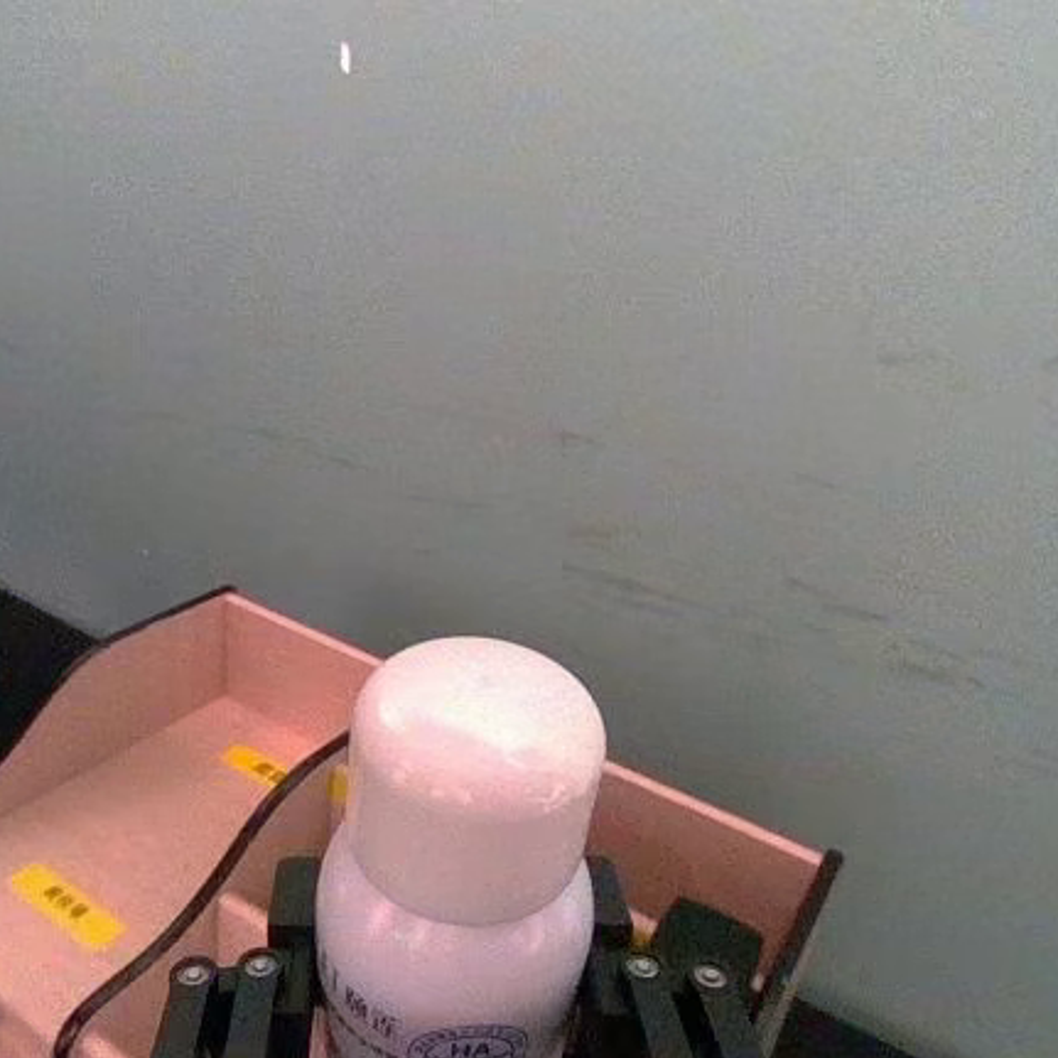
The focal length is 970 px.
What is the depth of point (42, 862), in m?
0.354
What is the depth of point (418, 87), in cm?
40.5
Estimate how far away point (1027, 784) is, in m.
0.360
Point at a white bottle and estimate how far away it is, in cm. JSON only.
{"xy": [457, 914], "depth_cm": 12.4}
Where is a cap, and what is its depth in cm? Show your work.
Pixel: (479, 742)
Edge pixels: (448, 921), (495, 638)
Span in the image = √((495 − 448)² + (921 − 638)²) = 287 px
Real span ≈ 3.8 cm
Distance = focal length × real span ÷ span in the image = 970 × 3.8 ÷ 287 = 12.8 cm
